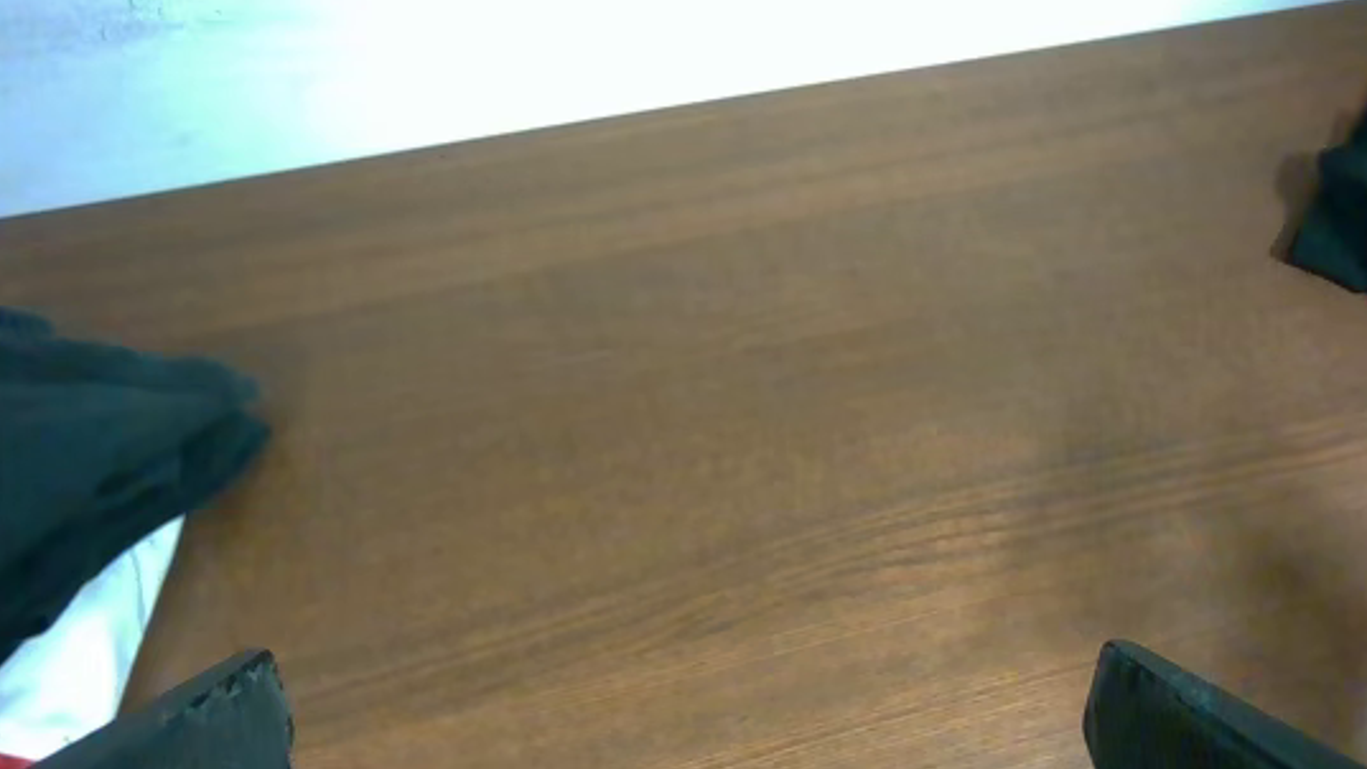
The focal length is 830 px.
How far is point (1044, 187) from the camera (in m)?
0.611
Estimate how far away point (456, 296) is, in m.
0.544
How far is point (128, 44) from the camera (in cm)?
51.3
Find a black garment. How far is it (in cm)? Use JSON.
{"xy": [57, 439], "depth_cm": 36.8}
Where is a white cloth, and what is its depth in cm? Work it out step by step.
Location: (49, 693)
Endpoints: (51, 629), (119, 702)
Span in pixels = sqrt((119 - 51)**2 + (702 - 629)**2) = 100 px
True span ~ 4.6 cm
Depth = focal length * true span / span in pixels = 830 * 4.6 / 100 = 38.2 cm
